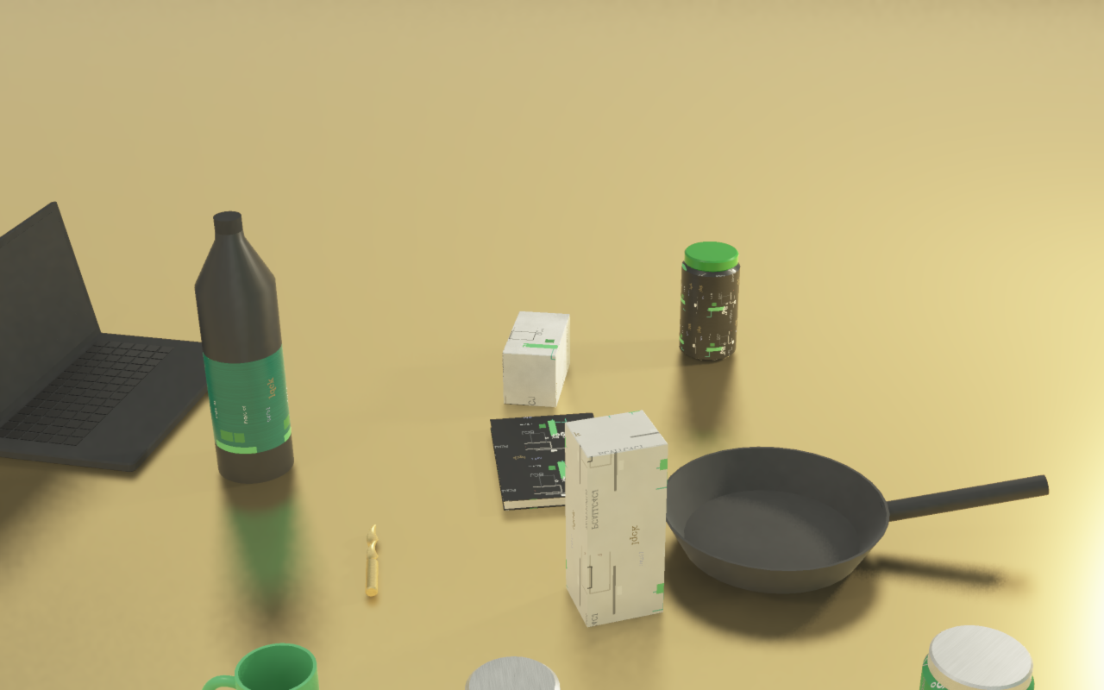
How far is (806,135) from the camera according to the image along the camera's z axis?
2.762m

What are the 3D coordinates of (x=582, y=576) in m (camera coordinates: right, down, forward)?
(0.030, 0.225, 1.416)

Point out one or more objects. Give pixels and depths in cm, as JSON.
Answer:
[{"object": "bottle", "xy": [243, 358], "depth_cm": 160.0}, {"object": "box", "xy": [615, 517], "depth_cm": 137.9}]

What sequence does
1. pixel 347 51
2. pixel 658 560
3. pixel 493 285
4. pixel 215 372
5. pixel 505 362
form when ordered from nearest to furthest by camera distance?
1. pixel 658 560
2. pixel 215 372
3. pixel 505 362
4. pixel 493 285
5. pixel 347 51

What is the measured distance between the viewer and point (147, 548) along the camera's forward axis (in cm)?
155.7

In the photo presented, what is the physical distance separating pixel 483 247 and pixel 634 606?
3.181ft

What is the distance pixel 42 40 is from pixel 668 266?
1946mm

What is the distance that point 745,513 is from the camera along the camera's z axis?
1.598 metres

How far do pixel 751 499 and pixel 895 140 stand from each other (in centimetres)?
131.3

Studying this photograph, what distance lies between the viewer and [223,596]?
1479 mm

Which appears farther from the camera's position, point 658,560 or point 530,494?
point 530,494

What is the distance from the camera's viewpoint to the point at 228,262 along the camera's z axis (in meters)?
1.568

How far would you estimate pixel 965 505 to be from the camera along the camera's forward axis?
1529 millimetres

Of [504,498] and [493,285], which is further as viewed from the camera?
[493,285]

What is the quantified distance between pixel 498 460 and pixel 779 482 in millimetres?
322

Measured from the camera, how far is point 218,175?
102.25 inches

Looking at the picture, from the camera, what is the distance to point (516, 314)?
2.069 m

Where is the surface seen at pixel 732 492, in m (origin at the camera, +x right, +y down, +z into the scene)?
(0.203, 0.166, 1.635)
